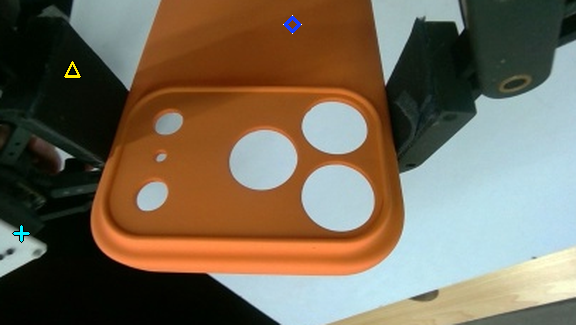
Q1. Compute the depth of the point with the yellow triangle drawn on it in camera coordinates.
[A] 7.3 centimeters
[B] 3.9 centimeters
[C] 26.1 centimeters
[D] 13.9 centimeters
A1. [A] 7.3 centimeters

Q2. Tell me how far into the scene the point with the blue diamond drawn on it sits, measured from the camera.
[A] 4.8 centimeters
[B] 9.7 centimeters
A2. [B] 9.7 centimeters

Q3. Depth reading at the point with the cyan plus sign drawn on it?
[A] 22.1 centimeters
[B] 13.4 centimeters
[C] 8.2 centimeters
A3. [A] 22.1 centimeters

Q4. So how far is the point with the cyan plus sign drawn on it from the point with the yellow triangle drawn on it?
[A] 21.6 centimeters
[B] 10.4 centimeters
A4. [A] 21.6 centimeters

